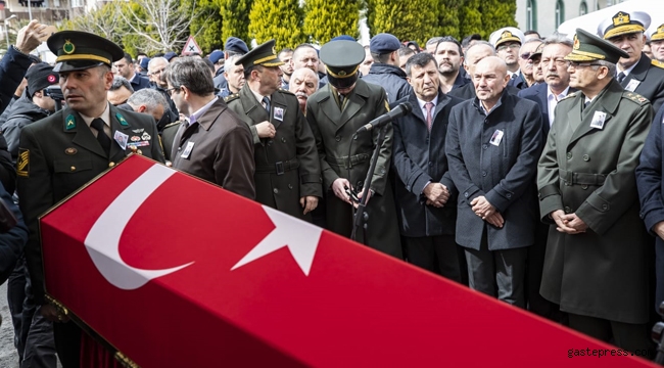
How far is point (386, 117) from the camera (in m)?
3.389
